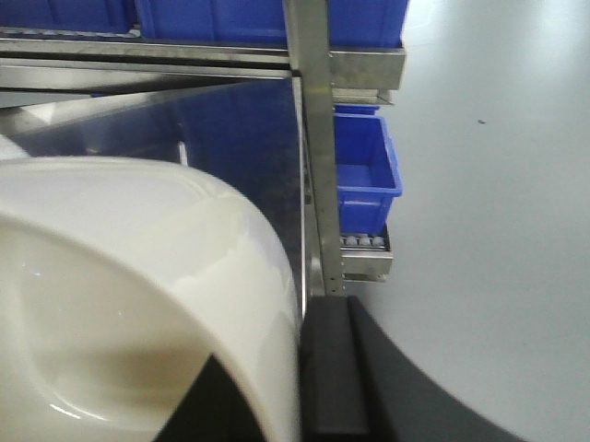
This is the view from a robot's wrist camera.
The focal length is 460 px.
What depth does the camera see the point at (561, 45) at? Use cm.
216.1 cm

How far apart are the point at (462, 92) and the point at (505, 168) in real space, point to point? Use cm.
52.6 cm

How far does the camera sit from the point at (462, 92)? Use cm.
197.8 cm

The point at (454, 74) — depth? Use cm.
209.4 cm

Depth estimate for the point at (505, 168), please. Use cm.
159.3 cm

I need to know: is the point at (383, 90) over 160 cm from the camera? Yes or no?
no

